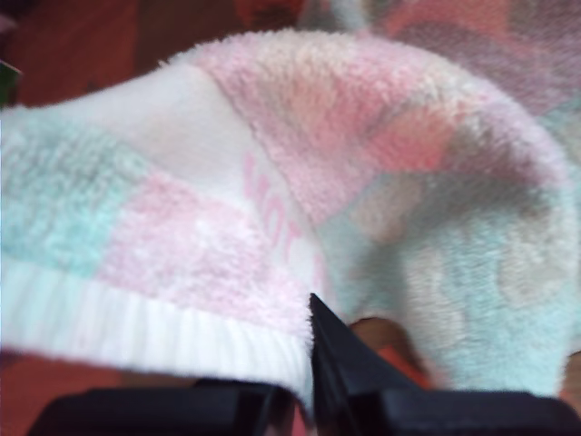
How far into the scene is the surface at (x=98, y=62), counting from the camera?
A: 32.1 cm
B: 70.4 cm
Answer: A
How far into the scene is the surface at (x=442, y=349), counting from the camera?
A: 15.7 cm
B: 10.4 cm
C: 6.9 cm
D: 4.6 cm
Answer: A
How far into the scene is the surface at (x=38, y=64), counting from the camera?
A: 53.6 cm
B: 37.4 cm
Answer: B
